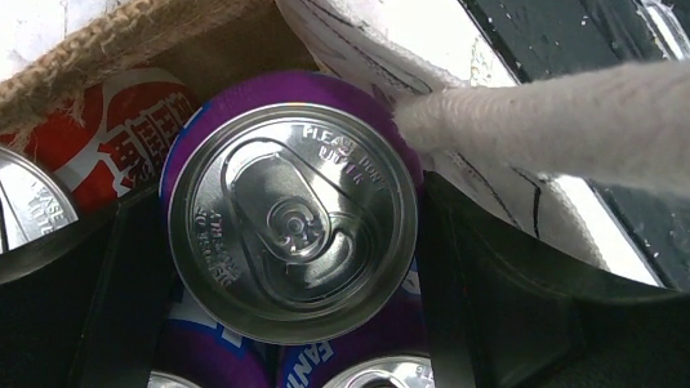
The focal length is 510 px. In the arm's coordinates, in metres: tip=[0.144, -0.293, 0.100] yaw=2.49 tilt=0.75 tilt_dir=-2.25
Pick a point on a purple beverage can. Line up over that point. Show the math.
Purple beverage can: at (209, 375)
Spot straight below the gripper: (297, 184)
Error right in the picture: about -0.022 m
Error up in the picture: about -0.040 m
Picture right, in the arm's axes = (cos(yaw), sin(yaw)) = (cos(2.49), sin(2.49)) = (-0.795, 0.606)
Picture up, in the arm's axes = (-sin(yaw), cos(yaw)) = (-0.606, -0.795)
Move = error right * picture right + error up * picture up = -0.022 * (-0.795, 0.606) + (-0.040) * (-0.606, -0.795) = (0.042, 0.018) m
New position = tip + move = (0.144, -0.293) + (0.042, 0.018) = (0.186, -0.275) m
Distance to move = sqrt(0.042^2 + 0.018^2) = 0.046 m
Lined up already (within 0.02 m)? 0.046 >= 0.02, so no
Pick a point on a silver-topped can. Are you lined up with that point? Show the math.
Silver-topped can: at (293, 173)
Spot straight below the gripper: (297, 184)
Error right in the picture: about 0.000 m
Error up in the picture: about 0.012 m
Picture right, in the arm's axes = (cos(yaw), sin(yaw)) = (cos(2.49), sin(2.49)) = (-0.795, 0.606)
Picture up, in the arm's axes = (-sin(yaw), cos(yaw)) = (-0.606, -0.795)
Move = error right * picture right + error up * picture up = 0.000 * (-0.795, 0.606) + 0.012 * (-0.606, -0.795) = (-0.007, -0.010) m
New position = tip + move = (0.144, -0.293) + (-0.007, -0.010) = (0.137, -0.303) m
Distance to move = sqrt((-0.007)^2 + (-0.010)^2) = 0.012 m
Lined up (within 0.02 m)? 0.012 < 0.02, so yes
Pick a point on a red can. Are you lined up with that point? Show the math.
Red can: at (101, 154)
Spot straight below the gripper: (297, 184)
Error right in the picture: about -0.051 m
Error up in the picture: about 0.013 m
Picture right, in the arm's axes = (cos(yaw), sin(yaw)) = (cos(2.49), sin(2.49)) = (-0.795, 0.606)
Picture up, in the arm's axes = (-sin(yaw), cos(yaw)) = (-0.606, -0.795)
Move = error right * picture right + error up * picture up = -0.051 * (-0.795, 0.606) + 0.013 * (-0.606, -0.795) = (0.033, -0.041) m
New position = tip + move = (0.144, -0.293) + (0.033, -0.041) = (0.177, -0.334) m
Distance to move = sqrt(0.033^2 + (-0.041)^2) = 0.053 m
Lined up (within 0.02 m)? 0.053 >= 0.02, so no
